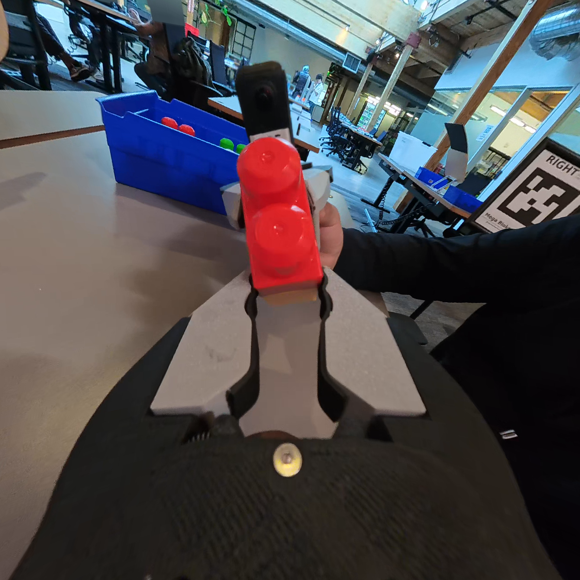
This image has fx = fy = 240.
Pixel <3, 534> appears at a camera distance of 11.3 centimeters.
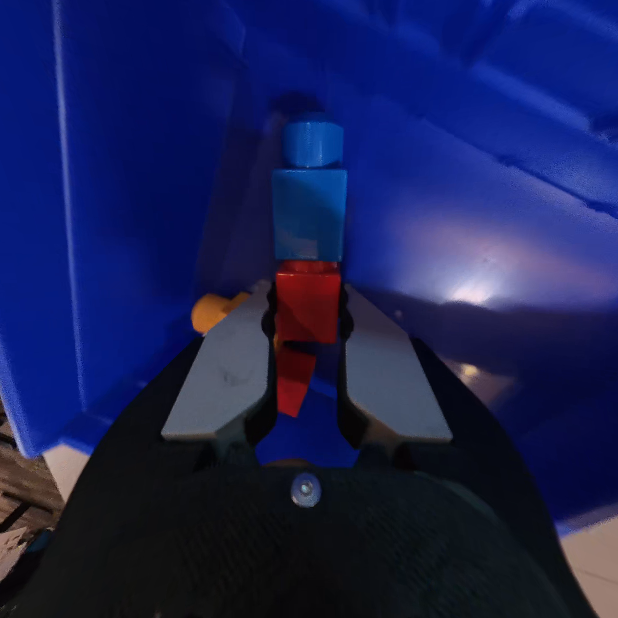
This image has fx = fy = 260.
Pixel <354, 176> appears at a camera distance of 13.3 centimeters.
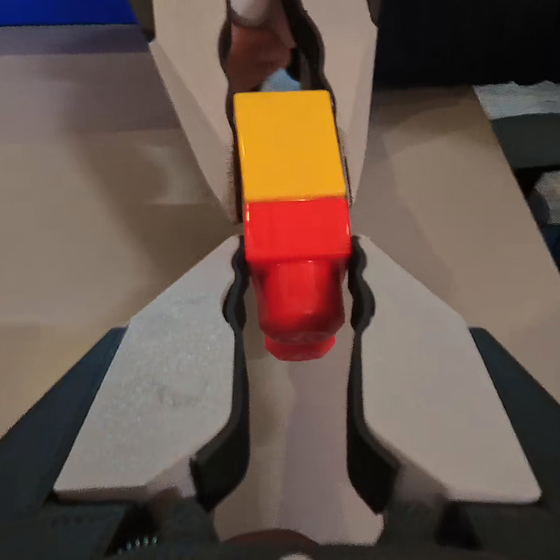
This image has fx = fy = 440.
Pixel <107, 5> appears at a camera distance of 35.1 centimeters.
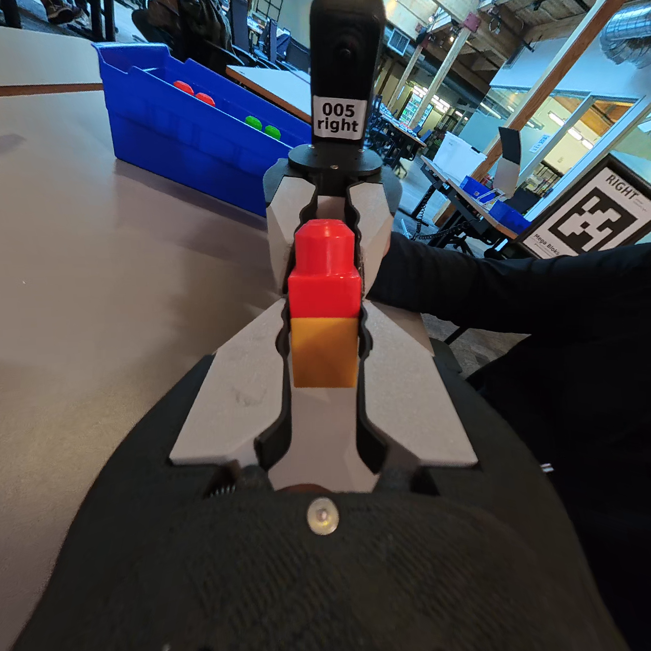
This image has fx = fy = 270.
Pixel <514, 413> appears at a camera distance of 37.2 centimeters.
